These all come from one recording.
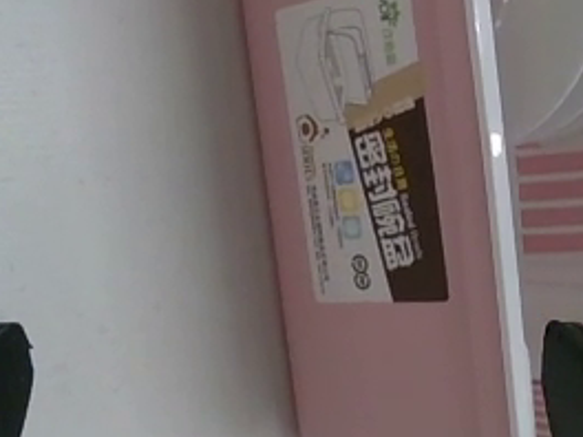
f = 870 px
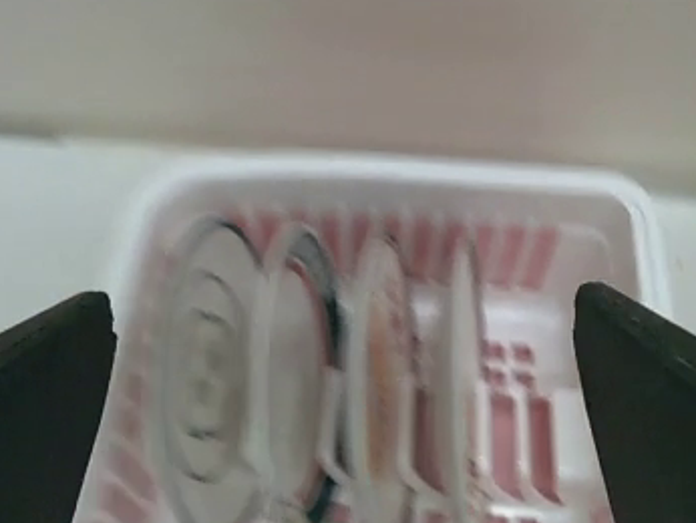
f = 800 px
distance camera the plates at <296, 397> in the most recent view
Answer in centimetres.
45.9
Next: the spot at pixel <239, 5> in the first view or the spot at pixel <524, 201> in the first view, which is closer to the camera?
spot at pixel <239, 5> in the first view
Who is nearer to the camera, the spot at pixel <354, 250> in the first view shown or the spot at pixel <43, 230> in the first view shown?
spot at pixel <43, 230> in the first view shown
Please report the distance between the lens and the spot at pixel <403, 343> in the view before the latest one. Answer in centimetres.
41.5
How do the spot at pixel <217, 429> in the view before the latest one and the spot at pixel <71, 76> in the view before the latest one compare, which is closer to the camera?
spot at pixel <71, 76> in the view before the latest one
